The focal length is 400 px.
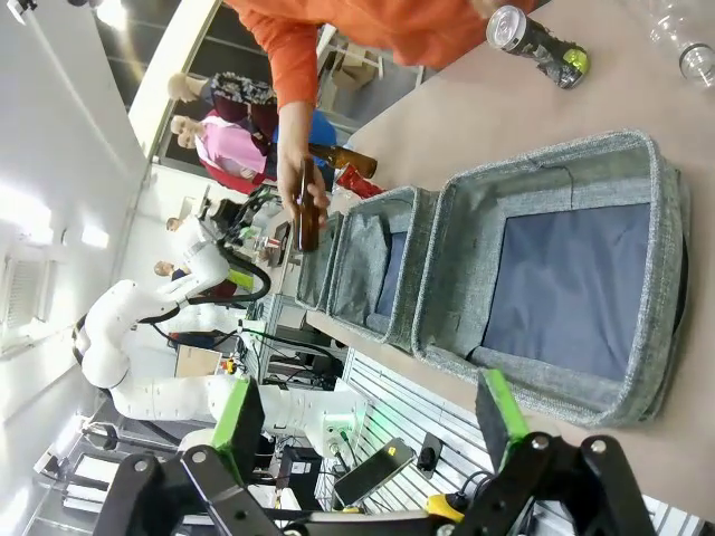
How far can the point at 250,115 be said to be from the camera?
7.189ft

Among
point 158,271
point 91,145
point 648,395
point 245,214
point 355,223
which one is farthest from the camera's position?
point 158,271

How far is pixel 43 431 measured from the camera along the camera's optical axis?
9.122 feet

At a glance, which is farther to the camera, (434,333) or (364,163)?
(364,163)

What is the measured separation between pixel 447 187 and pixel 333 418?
0.750 m

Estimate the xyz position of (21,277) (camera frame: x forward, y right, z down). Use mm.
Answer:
(2297, -2532, 9)

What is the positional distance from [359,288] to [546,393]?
498 millimetres

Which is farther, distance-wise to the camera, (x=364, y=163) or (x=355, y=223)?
(x=364, y=163)

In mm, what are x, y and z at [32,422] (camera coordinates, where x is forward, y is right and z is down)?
(2553, -2850, 1283)

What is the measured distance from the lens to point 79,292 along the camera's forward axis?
363.1 cm

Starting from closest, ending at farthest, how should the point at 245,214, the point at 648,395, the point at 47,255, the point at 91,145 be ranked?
the point at 648,395, the point at 245,214, the point at 47,255, the point at 91,145

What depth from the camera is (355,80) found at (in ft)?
14.129

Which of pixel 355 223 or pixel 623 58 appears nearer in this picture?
pixel 623 58

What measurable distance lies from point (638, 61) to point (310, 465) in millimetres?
2264

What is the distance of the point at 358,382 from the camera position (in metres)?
1.120

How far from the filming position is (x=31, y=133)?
2.011m

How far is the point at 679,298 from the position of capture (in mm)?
238

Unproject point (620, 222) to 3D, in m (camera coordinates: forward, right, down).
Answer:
(0.319, 0.244, -0.050)

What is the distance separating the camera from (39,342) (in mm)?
2710

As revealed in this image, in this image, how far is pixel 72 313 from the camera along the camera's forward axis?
3.476 meters

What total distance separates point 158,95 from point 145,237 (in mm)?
2042

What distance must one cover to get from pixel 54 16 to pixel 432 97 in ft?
8.768

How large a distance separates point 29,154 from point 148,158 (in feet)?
10.954
